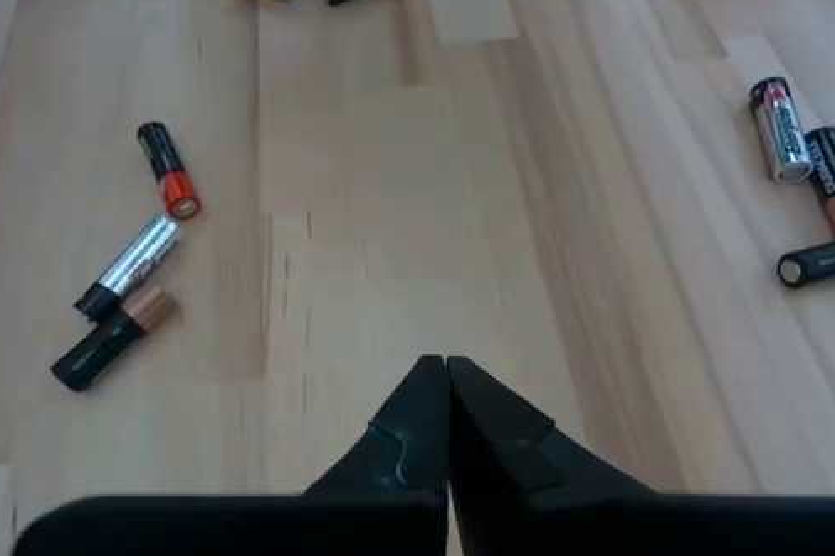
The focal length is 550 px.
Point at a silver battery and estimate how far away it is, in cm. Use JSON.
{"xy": [143, 254], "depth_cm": 21.5}
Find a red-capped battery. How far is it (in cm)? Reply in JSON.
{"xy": [182, 199], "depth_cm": 22.7}
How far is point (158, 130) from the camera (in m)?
0.243
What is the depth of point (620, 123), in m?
0.248
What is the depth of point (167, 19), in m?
0.296
